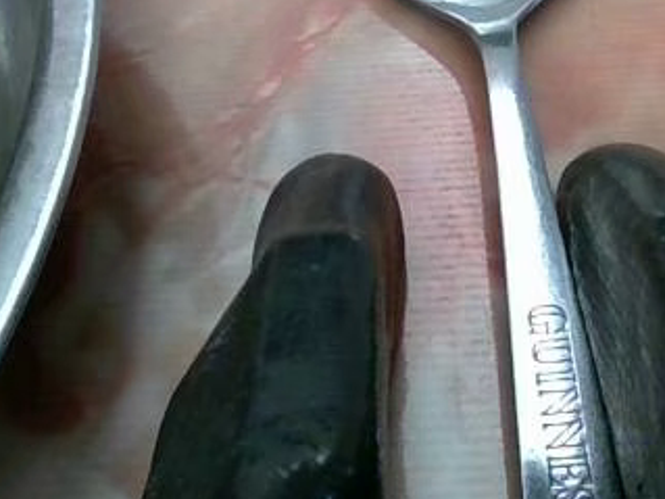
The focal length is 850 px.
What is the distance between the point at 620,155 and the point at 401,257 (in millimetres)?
26

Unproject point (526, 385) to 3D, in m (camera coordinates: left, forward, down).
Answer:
(-0.021, 0.090, 0.014)

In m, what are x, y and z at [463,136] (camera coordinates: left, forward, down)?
(-0.019, 0.120, -0.016)

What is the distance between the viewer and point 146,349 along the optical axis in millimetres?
102

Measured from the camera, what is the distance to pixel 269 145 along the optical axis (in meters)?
0.118

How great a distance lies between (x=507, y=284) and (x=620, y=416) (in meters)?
0.022

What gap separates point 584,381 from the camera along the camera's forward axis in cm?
8.8

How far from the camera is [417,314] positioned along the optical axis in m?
0.100

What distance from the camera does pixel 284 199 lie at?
0.278ft

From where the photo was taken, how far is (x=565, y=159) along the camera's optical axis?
0.334ft

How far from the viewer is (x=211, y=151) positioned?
11.8cm

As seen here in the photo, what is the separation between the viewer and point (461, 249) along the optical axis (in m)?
0.101

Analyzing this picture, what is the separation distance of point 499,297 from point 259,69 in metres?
0.051

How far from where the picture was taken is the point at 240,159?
117 millimetres

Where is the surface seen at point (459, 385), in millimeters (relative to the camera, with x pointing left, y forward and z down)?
(-15, 98, 16)

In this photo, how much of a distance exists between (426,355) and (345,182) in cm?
2.7
